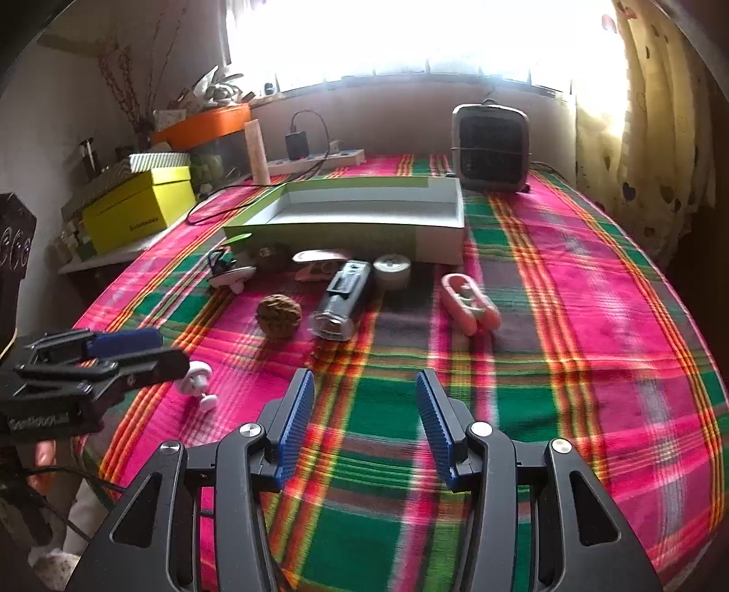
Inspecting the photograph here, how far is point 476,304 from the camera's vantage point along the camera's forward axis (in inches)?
6.67

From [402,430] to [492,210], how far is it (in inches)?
11.59

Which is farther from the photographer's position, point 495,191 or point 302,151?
point 302,151

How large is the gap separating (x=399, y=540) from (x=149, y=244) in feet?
1.84

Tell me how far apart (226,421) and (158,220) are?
503 mm

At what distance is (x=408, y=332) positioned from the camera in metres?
0.18

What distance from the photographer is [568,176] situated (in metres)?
0.55

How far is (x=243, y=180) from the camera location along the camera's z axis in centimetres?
63.5

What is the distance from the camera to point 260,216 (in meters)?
0.33

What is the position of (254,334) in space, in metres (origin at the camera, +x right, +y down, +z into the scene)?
(-0.078, 0.021, 0.192)

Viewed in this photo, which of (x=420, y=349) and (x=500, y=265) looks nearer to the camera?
(x=420, y=349)

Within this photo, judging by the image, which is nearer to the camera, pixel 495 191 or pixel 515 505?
pixel 515 505

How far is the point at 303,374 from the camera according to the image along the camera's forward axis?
11.1 cm

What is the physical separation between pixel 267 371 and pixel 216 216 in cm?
37.6

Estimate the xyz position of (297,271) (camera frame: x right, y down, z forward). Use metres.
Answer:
(-0.058, -0.031, 0.247)

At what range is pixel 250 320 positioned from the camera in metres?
0.20

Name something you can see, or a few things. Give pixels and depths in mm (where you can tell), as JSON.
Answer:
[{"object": "small white toy", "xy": [232, 273], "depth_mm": 213}, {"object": "walnut", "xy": [278, 315], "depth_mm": 173}, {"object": "tape roll", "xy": [390, 271], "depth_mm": 200}, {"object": "clear-ended black gadget", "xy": [342, 299]}, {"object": "orange tub", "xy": [205, 124], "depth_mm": 496}, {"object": "grey heater", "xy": [492, 149], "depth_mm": 321}]

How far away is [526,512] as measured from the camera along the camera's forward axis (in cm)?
8.3
